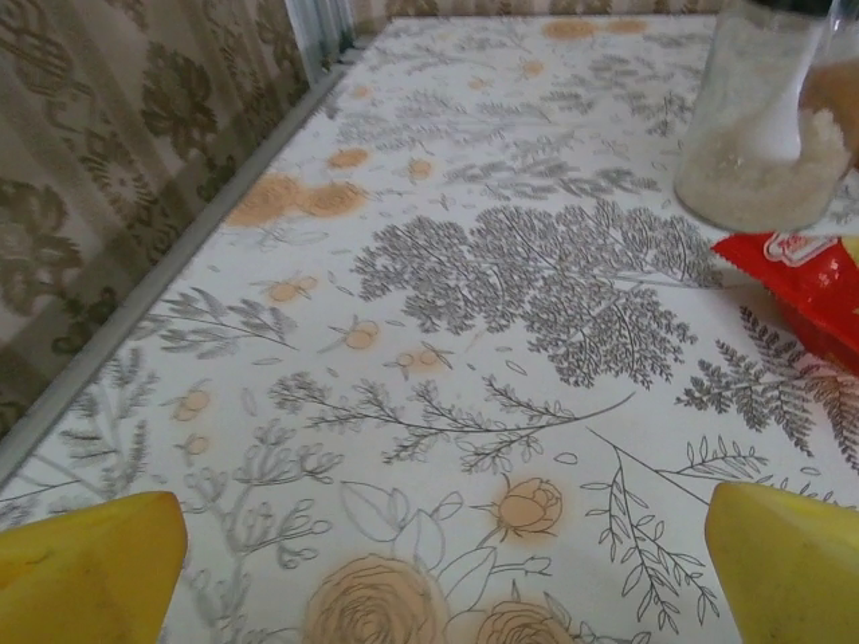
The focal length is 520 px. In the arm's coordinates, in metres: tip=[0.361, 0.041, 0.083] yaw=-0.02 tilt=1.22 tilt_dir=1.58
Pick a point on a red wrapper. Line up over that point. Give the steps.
Red wrapper: pixel (805, 282)
Where the gripper would land: (467, 617)
Offset right in the picture ≈ 0.119 m
Offset up in the picture ≈ 0.088 m
Picture right, in the arm's axes = (cos(yaw), sin(yaw)) = (cos(-0.02), sin(-0.02)) = (1.000, -0.020)
Picture up, in the arm's axes = (-sin(yaw), cos(yaw)) = (0.020, 1.000)
Move = offset right × picture right + offset up × picture up = 0.119 × (1.000, -0.020) + 0.088 × (0.020, 1.000) = (0.121, 0.086) m
New position = tip + move = (0.361, 0.041) + (0.121, 0.086) = (0.482, 0.127) m
Distance to move = √(0.121² + 0.086²) = 0.148 m
Lined up to begin with (within 0.02 m)? 0.148 ≥ 0.02, so no
